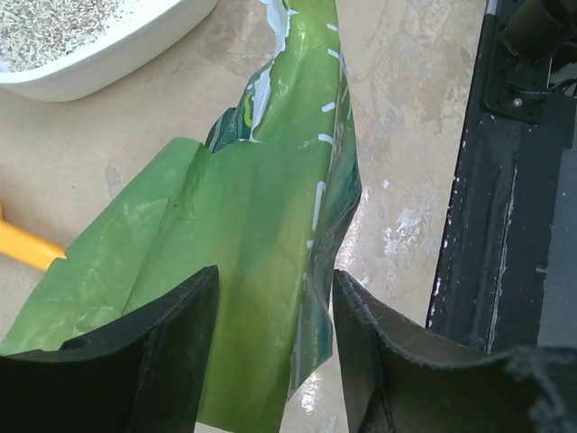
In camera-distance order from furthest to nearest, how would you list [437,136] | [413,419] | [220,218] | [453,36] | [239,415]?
[453,36], [437,136], [220,218], [239,415], [413,419]

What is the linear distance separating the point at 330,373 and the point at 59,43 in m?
0.413

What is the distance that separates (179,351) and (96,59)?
0.923 feet

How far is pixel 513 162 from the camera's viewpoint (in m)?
0.379

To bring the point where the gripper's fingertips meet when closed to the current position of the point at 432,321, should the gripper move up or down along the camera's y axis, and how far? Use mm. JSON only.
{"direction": "down", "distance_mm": 75}

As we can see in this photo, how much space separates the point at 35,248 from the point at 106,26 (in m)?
0.233

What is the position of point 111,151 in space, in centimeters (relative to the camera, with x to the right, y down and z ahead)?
(-17.6, -6.6, 33.6)

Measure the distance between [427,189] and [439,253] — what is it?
0.218 feet

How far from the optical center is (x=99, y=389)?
5.5cm

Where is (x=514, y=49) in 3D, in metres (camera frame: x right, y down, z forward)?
(0.247, -0.191, 0.390)

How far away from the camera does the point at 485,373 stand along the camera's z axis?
39mm

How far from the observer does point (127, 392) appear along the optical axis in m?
0.065

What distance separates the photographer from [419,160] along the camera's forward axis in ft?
1.224

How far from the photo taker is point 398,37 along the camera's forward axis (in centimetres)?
39.9

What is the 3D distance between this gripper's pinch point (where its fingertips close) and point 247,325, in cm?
2.4

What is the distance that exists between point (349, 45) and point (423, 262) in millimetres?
250

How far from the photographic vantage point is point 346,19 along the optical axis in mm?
395

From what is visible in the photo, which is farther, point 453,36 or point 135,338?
point 453,36

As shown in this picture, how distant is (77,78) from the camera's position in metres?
0.292

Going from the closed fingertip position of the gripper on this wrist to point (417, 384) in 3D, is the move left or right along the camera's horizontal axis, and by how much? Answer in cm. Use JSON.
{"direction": "right", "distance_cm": 2.6}

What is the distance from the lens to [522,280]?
1.157 ft

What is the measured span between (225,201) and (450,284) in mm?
274

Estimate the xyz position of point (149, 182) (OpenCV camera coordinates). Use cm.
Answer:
(-7.0, -1.8, 16.9)

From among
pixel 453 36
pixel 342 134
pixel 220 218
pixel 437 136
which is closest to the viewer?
pixel 220 218

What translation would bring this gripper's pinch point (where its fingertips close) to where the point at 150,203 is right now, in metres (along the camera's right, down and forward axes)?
(-0.060, -0.032, 0.016)

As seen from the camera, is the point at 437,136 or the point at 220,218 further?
the point at 437,136

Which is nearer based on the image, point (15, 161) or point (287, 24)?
point (287, 24)
